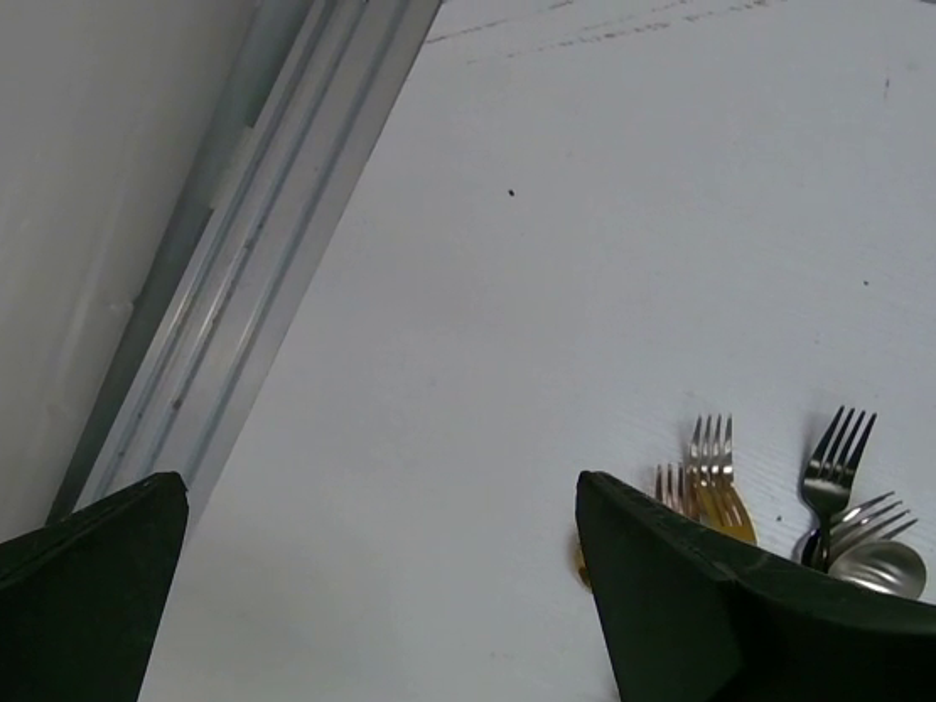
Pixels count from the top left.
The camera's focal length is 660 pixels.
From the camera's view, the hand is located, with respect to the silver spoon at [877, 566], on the left.
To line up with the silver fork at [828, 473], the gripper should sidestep right.
